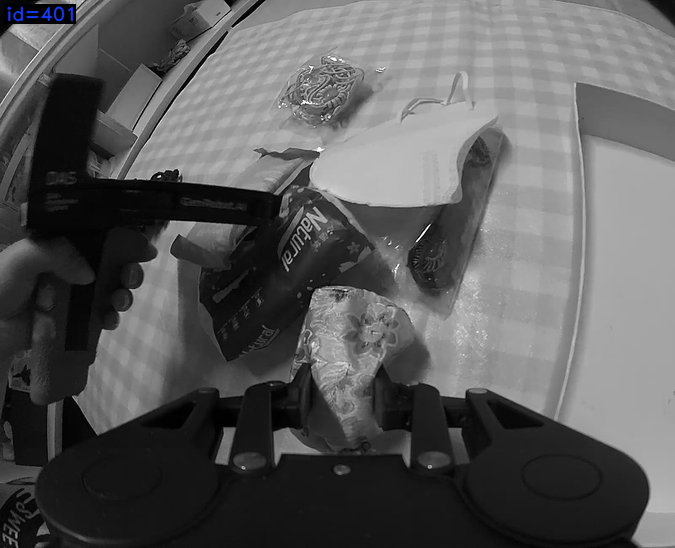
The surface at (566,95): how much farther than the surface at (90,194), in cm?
8.4 cm farther.
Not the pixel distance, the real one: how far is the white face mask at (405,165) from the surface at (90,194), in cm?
18.1 cm or so.
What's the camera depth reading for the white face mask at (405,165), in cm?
Around 18.6 cm.
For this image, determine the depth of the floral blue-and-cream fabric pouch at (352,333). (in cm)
12.6 cm or so.
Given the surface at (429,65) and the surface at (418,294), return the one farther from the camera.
Farther: the surface at (429,65)
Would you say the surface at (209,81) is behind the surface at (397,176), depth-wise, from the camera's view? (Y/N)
Y
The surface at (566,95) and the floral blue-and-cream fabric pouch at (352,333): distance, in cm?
I'd say 29.0 cm.
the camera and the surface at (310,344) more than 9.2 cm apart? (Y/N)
Y
